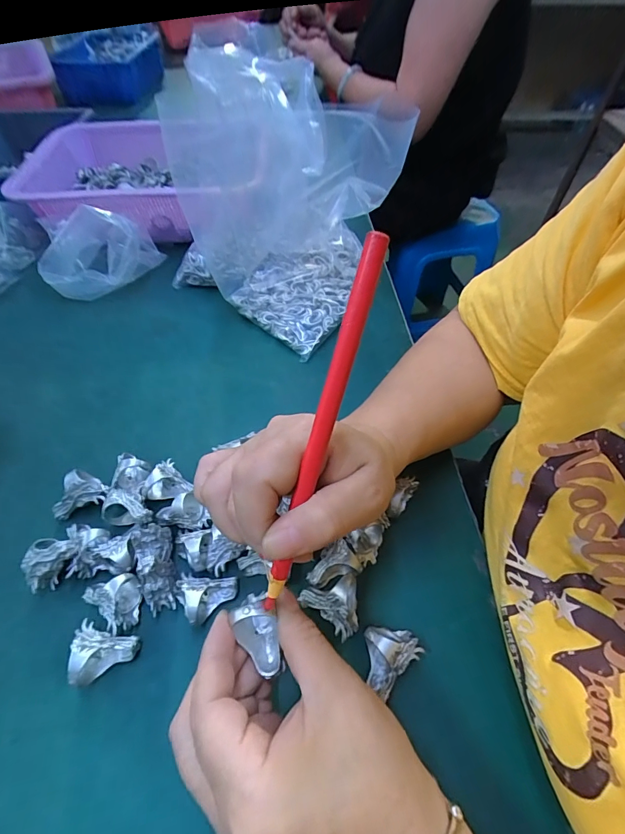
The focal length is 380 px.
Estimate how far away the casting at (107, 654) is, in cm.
23.2
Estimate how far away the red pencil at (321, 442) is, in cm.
16.2
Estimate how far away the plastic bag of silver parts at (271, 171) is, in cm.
37.9
